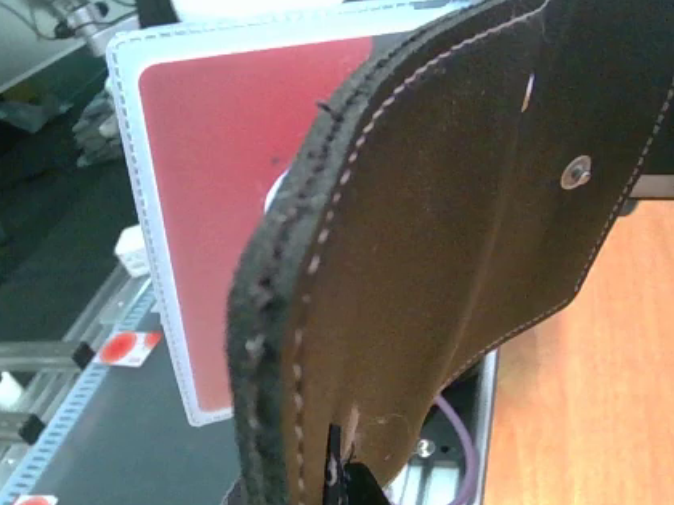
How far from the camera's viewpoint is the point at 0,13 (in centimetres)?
78.3

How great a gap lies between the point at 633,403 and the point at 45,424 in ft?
2.040

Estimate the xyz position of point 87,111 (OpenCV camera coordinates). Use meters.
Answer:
(-1.885, -1.066, 4.687)

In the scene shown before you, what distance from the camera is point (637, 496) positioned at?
44.1cm

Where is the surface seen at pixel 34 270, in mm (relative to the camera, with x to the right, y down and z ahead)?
(-1522, 88, 3082)

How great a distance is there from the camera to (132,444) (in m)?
0.644

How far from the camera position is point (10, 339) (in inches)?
103.13

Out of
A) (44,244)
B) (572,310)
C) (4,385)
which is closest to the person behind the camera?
(572,310)

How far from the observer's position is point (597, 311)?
58.1 cm

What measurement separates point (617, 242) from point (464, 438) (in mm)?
270

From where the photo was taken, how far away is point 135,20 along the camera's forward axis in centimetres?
86.2

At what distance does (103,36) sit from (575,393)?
73.3cm

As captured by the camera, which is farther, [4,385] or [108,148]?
[108,148]

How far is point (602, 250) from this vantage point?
0.639 metres

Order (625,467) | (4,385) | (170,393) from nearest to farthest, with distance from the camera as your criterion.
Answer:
(625,467) → (170,393) → (4,385)

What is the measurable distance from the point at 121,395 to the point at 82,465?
0.094 m

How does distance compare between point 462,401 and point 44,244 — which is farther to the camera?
point 44,244

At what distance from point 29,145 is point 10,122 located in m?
0.388

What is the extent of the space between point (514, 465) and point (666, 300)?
0.683 feet

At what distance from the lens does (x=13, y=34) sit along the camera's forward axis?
811 millimetres

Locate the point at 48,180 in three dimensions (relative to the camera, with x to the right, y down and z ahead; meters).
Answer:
(-1.891, -0.475, 4.046)

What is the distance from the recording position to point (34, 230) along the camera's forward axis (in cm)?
347.9

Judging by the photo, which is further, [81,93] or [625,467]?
[81,93]
